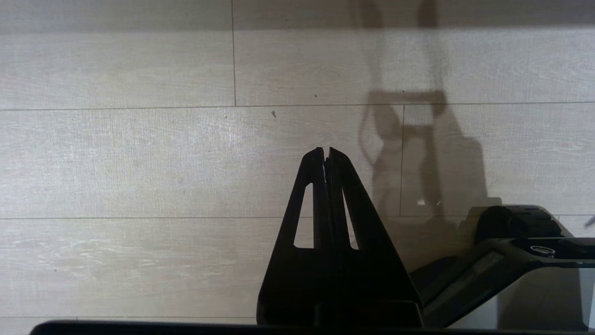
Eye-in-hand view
Query: Calculate the distance from point (x=428, y=248) to point (x=98, y=266).
A: 42.0cm
B: 90.3cm
C: 28.6cm
D: 61.6cm
Result: D
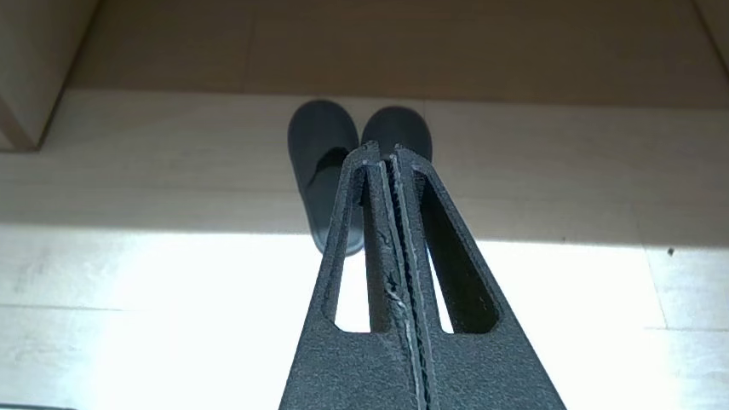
Query: Calculate the distance from point (x=320, y=86) to point (x=165, y=119).
A: 80.2cm
B: 140.0cm
C: 26.3cm
D: 45.9cm
Result: C
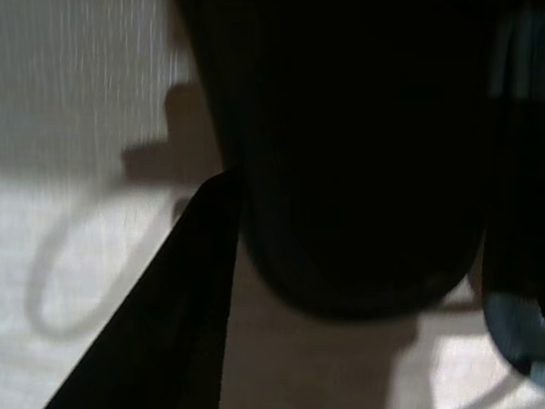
Query: Calculate the distance from point (x=491, y=297) to point (x=216, y=139).
A: 6.0cm
B: 10.5cm
C: 3.4cm
Result: B
